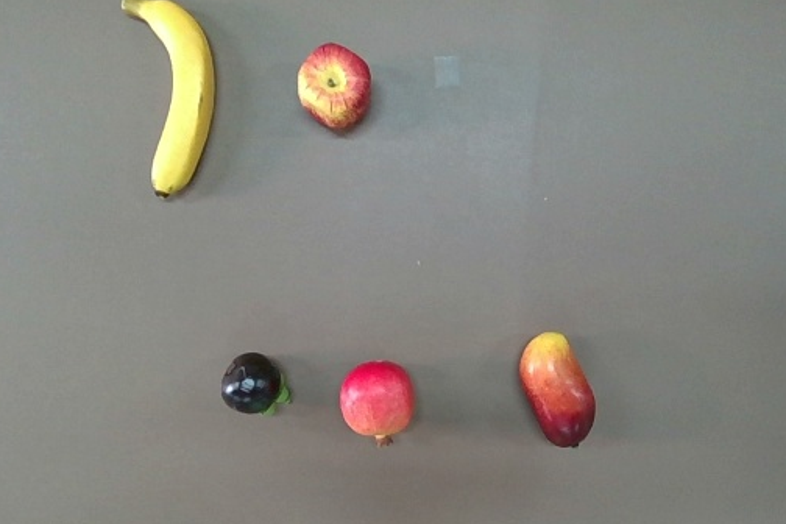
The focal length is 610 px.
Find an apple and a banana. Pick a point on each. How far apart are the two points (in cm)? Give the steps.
Apple: pixel (334, 75), depth ≈ 54.9 cm
Banana: pixel (178, 30), depth ≈ 57.0 cm
Offset in the image plane ≈ 16.1 cm
Depth offset = 57.0 − 54.9 = 2.1 cm
Straight-line distance = √(offset in the image plane² + depth offset²) = √(16.1² + 2.1²) = 16.2 cm
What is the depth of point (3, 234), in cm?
63.0
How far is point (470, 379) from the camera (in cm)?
65.3
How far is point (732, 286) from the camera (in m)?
0.63
